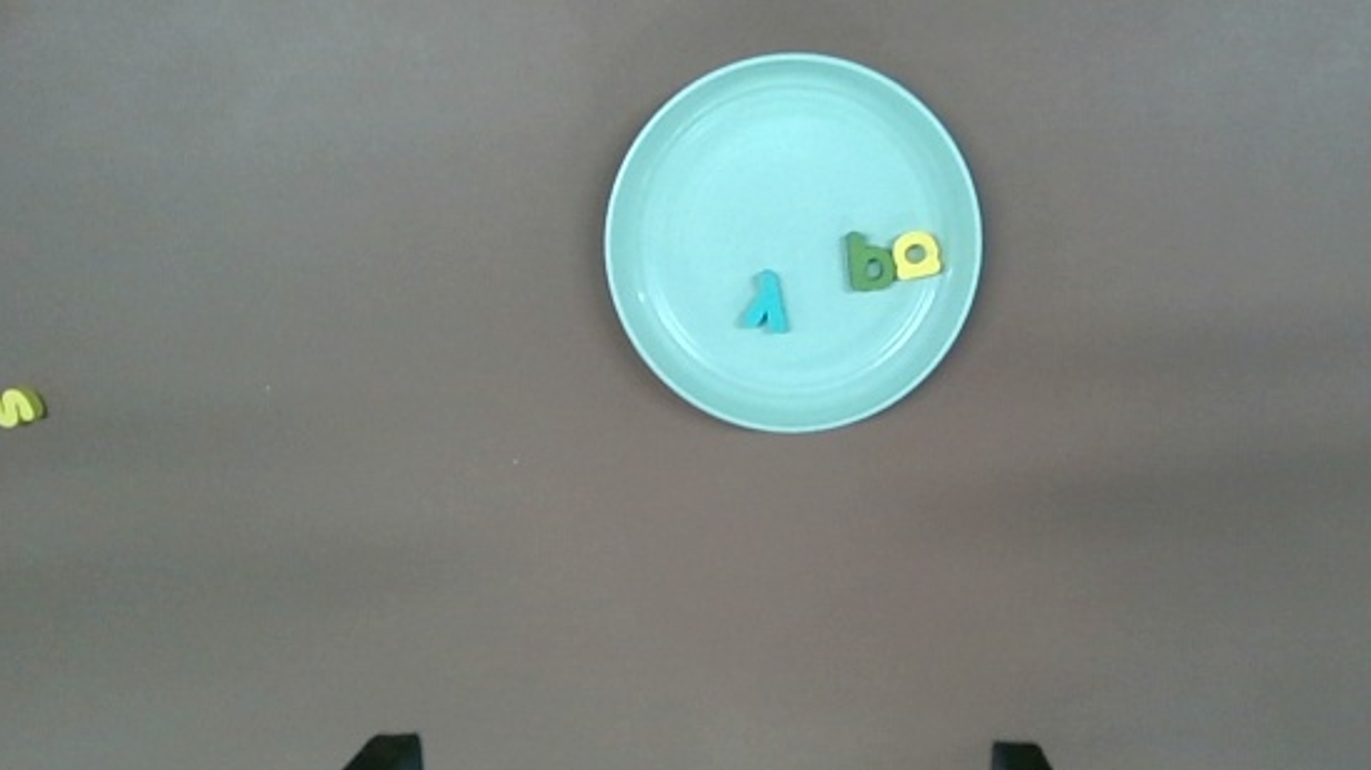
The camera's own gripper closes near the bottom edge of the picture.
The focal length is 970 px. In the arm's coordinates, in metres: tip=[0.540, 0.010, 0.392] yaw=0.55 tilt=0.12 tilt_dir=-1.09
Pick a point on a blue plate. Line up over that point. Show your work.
Blue plate: pixel (781, 158)
Where the gripper would land: (758, 354)
Offset right in the picture: about 0.014 m
Offset up in the picture: about 0.107 m
Picture right, in the arm's axes = (cos(yaw), sin(yaw)) = (cos(0.55), sin(0.55)) = (0.853, 0.523)
Picture up, in the arm's axes = (-sin(yaw), cos(yaw)) = (-0.523, 0.853)
Move = offset right * picture right + offset up * picture up = 0.014 * (0.853, 0.523) + 0.107 * (-0.523, 0.853) = (-0.044, 0.099) m
Target = tip + move = (0.540, 0.010) + (-0.044, 0.099) = (0.496, 0.109) m
Length of the move = sqrt((-0.044)^2 + 0.099^2) = 0.108 m
Lined up before the move (within 0.02 m)? 0.108 >= 0.02, so no
